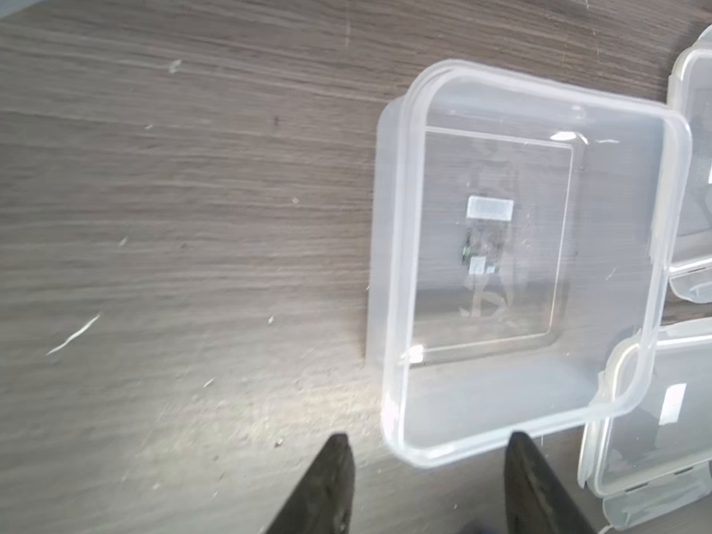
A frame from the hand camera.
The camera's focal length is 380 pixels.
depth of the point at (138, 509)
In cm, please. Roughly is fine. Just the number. 23
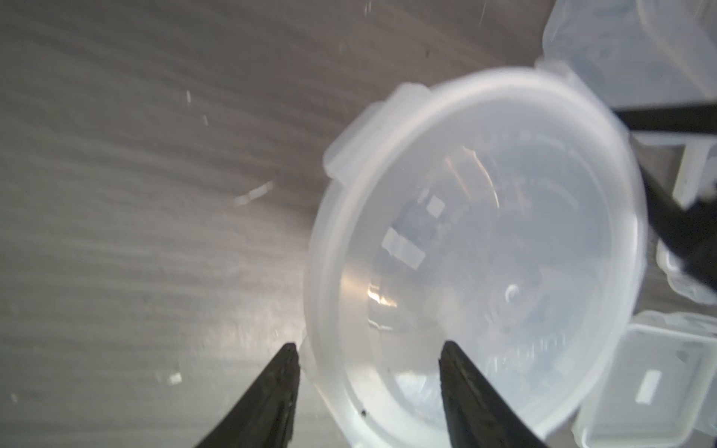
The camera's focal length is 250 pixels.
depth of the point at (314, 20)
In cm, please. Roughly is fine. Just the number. 14
